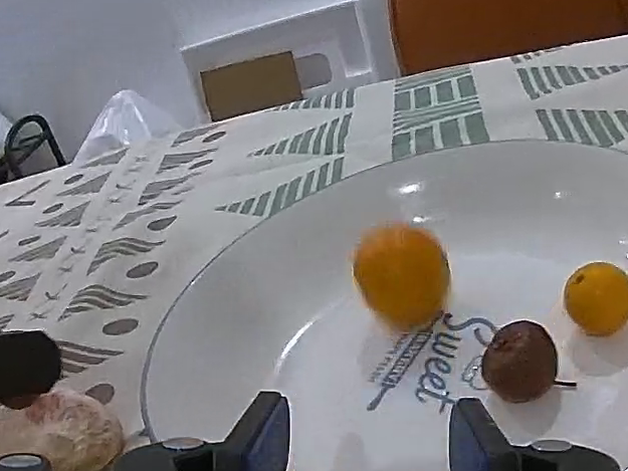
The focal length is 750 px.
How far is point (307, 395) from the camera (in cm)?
26.9
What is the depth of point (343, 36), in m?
1.732
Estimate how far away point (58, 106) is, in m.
1.916
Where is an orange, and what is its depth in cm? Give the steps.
Pixel: (403, 273)
Edge pixels: (386, 225), (420, 326)
Apparent span = √((420 - 386)² + (326 - 225)²) = 107 px
Real span ≈ 4.0 cm
Depth = focal length × real span / apparent span = 750 × 4.0 / 107 = 28.0 cm
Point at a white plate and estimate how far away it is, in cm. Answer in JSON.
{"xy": [274, 314], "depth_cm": 30.0}
